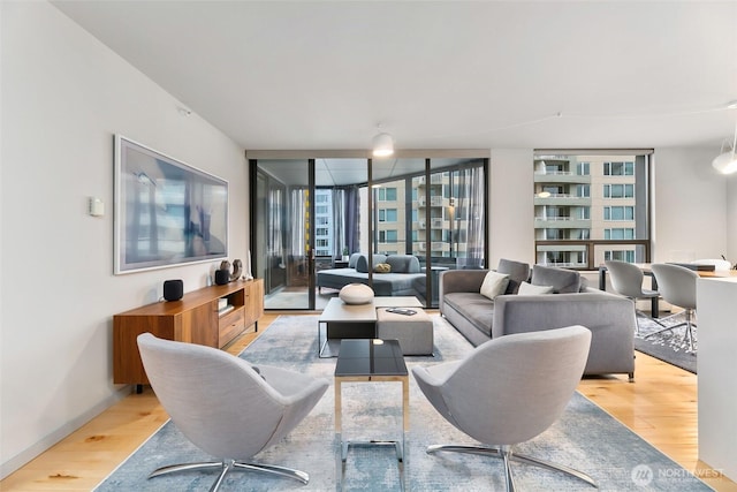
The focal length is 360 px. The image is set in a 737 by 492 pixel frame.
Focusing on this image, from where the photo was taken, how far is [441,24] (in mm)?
2223

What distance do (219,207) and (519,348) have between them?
3.74 m

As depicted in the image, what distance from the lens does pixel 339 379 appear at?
63.3 inches

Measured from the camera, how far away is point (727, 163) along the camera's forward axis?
4027 millimetres

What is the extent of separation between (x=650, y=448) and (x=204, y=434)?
2.24 metres

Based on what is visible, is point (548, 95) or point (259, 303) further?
point (259, 303)

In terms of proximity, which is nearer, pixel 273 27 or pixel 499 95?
pixel 273 27

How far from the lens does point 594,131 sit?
446 centimetres

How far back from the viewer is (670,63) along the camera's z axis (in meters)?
2.71

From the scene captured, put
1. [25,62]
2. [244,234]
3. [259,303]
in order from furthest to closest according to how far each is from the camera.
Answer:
[244,234], [259,303], [25,62]

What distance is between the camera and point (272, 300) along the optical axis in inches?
220

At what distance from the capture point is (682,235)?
5.30m

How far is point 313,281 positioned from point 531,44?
13.5 ft

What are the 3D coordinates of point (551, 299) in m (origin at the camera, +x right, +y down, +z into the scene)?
(1.40, 0.41, 2.75)

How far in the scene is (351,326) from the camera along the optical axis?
3576mm

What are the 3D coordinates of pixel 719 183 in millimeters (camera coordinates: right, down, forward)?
(5186, -920, 5297)

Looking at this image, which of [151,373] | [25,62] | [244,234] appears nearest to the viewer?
[151,373]

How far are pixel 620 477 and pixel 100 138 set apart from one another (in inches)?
139

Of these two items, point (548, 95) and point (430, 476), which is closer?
point (430, 476)

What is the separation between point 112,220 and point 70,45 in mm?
1080

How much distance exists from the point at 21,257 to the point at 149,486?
4.30ft

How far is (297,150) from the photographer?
526 cm

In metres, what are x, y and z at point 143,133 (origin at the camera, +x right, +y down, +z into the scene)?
(-1.79, -0.90, 2.85)
